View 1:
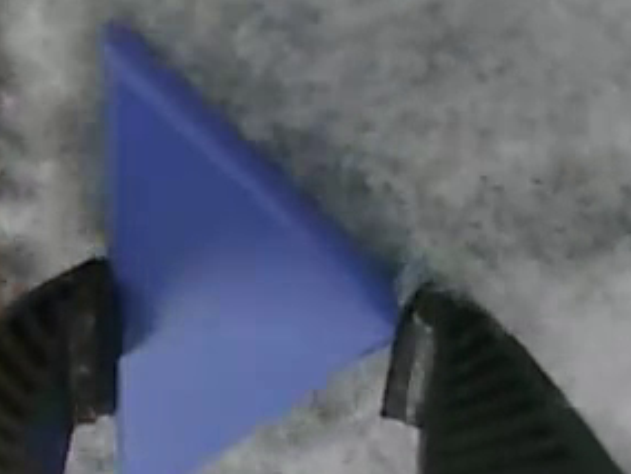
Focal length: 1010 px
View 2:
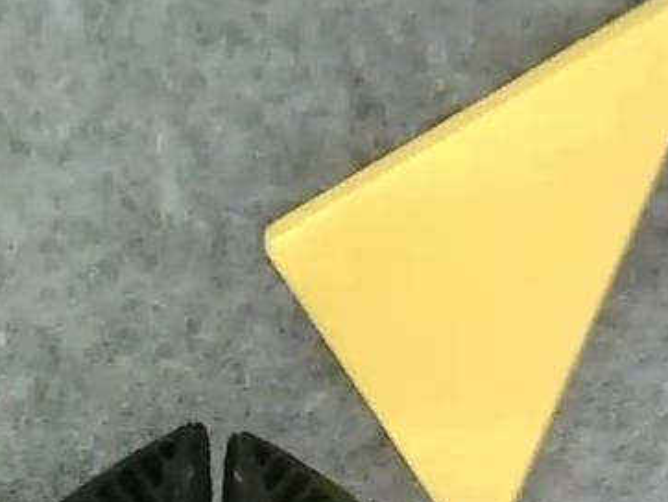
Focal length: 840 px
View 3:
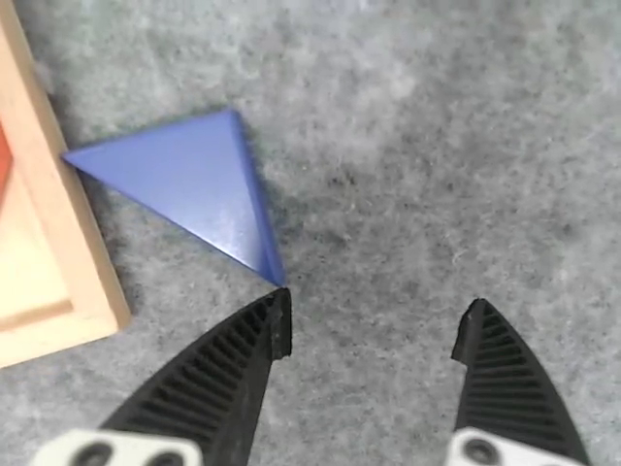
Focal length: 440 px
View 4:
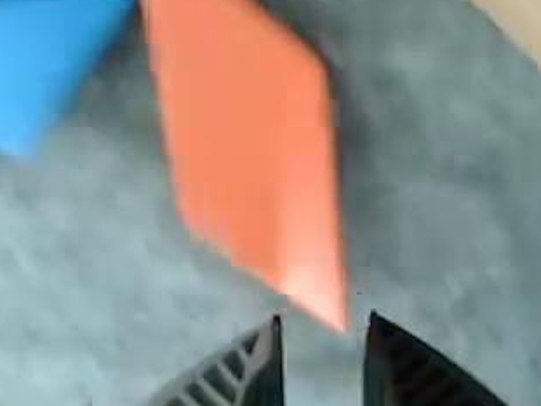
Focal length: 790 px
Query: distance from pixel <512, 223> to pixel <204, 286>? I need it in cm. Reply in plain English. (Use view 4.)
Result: roughly 5.7 centimeters
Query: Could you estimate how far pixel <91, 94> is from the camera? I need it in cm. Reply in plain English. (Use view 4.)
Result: I'd estimate 13.3 centimeters.
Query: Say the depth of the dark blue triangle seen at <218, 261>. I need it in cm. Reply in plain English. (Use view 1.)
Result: Around 11.1 centimeters.
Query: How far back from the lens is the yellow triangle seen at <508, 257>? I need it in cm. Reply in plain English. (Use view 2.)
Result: 13.0 centimeters.
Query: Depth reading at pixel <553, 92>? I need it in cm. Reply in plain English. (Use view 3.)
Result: That's 12.4 centimeters.
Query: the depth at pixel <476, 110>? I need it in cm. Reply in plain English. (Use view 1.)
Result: About 11.6 centimeters from the camera.
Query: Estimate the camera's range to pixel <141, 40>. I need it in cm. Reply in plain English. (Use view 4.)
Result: Roughly 12.8 centimeters.
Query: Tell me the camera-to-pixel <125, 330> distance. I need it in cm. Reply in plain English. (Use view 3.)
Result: That's 13.3 centimeters.
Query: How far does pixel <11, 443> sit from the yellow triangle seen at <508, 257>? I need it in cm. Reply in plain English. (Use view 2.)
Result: Best guess: 8.9 centimeters.
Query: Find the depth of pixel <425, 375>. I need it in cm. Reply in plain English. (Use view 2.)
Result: Somewhere near 13.7 centimeters.
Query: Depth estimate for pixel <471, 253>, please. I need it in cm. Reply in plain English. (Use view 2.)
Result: It's about 12.9 centimeters away.
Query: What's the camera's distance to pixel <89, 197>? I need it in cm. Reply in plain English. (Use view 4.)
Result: Around 14.1 centimeters.
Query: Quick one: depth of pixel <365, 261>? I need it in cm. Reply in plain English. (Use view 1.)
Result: Around 12.0 centimeters.
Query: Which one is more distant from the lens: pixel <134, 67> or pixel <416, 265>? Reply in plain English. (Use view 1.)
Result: Pixel <416, 265>, by depth.
